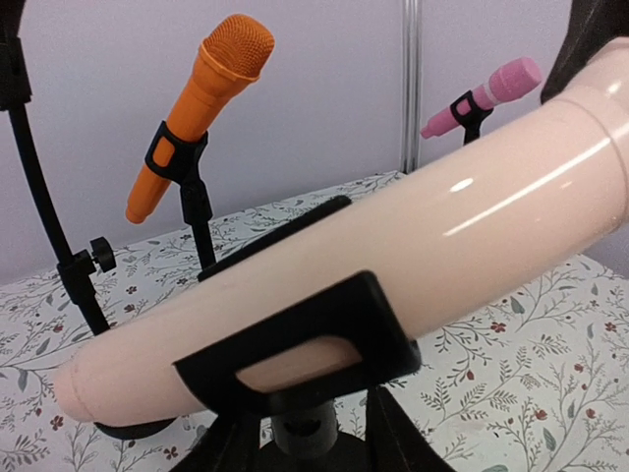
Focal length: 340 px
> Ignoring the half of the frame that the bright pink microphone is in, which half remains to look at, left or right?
left
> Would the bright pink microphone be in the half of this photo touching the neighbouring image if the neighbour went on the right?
yes
